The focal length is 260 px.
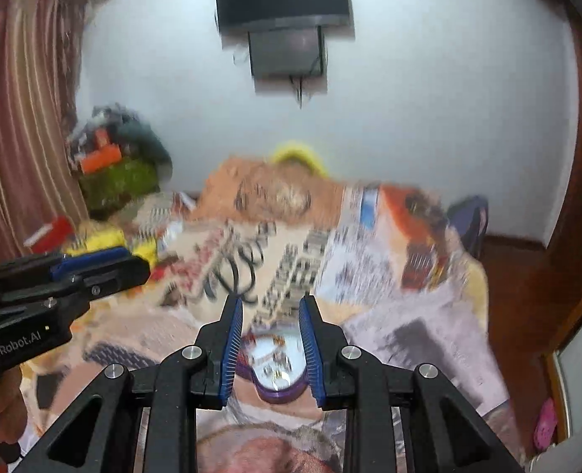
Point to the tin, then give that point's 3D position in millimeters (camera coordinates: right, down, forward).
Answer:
(277, 376), at (-12, 151, 251)

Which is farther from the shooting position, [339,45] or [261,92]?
[261,92]

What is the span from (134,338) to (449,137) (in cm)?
163.4

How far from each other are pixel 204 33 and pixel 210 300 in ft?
5.187

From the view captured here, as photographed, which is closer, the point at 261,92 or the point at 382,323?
the point at 382,323

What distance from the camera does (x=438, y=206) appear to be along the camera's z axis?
0.718m

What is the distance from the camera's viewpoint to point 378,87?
3.847 feet

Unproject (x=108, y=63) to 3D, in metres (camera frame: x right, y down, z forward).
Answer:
(-1.352, -1.360, 1.262)

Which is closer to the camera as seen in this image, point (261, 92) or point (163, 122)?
point (261, 92)

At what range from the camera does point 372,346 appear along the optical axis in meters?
0.305

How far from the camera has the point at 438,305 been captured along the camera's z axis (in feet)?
1.183

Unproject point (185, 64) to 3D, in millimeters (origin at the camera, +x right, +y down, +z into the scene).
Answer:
(-632, -1094, 1263)

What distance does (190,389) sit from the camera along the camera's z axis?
61 millimetres

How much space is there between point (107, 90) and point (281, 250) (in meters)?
2.035

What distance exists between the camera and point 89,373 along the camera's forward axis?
0.770 ft

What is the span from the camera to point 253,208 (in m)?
0.670

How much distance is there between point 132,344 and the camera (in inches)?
10.57

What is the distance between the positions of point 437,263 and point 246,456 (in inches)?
19.24
